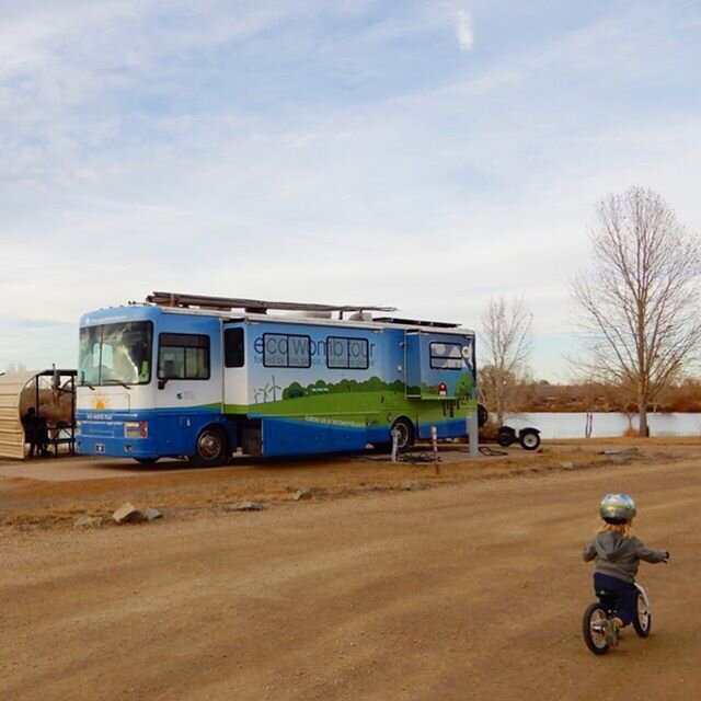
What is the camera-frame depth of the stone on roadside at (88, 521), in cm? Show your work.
Opposite edges: (74, 522), (102, 522)
Physical size parallel to the image plane ≈ 34.9 cm
Size in pixels = 102 - 74 = 28 px
Focal length ≈ 930 px
Distance from the camera = focal length · physical size / size in pixels = 930 · 34.9 / 28 = 1159.2 cm
